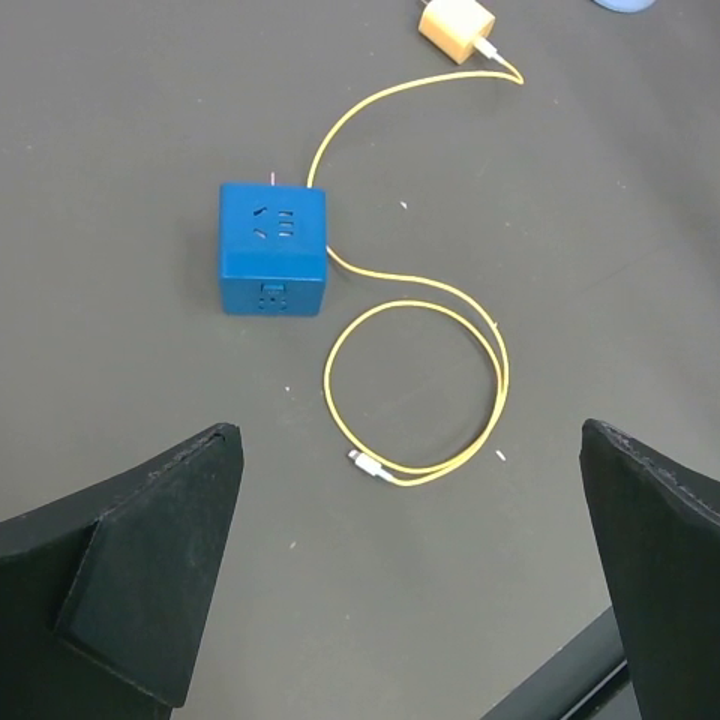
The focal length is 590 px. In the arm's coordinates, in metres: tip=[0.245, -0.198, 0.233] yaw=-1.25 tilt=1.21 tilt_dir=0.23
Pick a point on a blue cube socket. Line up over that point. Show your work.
Blue cube socket: pixel (272, 231)
Where the gripper would land: (330, 506)
Gap right in the picture ≈ -0.046 m
Gap up in the picture ≈ 0.142 m
Picture right, in the arm's axes = (cos(yaw), sin(yaw)) = (cos(-1.25), sin(-1.25)) = (0.315, -0.949)
Picture up, in the arm's axes = (-sin(yaw), cos(yaw)) = (0.949, 0.315)
Move = gap right × picture right + gap up × picture up = -0.046 × (0.315, -0.949) + 0.142 × (0.949, 0.315) = (0.120, 0.088) m
New position = tip + move = (0.245, -0.198) + (0.120, 0.088) = (0.365, -0.110) m
Distance to move = √(0.120² + 0.088²) = 0.149 m
Lined up to begin with (within 0.02 m)? 0.149 ≥ 0.02, so no
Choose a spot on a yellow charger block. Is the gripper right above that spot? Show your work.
Yellow charger block: pixel (452, 29)
Where the gripper would land: (330, 506)
Gap right in the picture ≈ 0.071 m
Gap up in the picture ≈ 0.348 m
Picture right, in the arm's axes = (cos(yaw), sin(yaw)) = (cos(-1.25), sin(-1.25)) = (0.315, -0.949)
Picture up, in the arm's axes = (-sin(yaw), cos(yaw)) = (0.949, 0.315)
Move = gap right × picture right + gap up × picture up = 0.071 × (0.315, -0.949) + 0.348 × (0.949, 0.315) = (0.353, 0.042) m
New position = tip + move = (0.245, -0.198) + (0.353, 0.042) = (0.598, -0.156) m
Distance to move = √(0.353² + 0.042²) = 0.355 m
Lined up (within 0.02 m)? 0.355 ≥ 0.02, so no
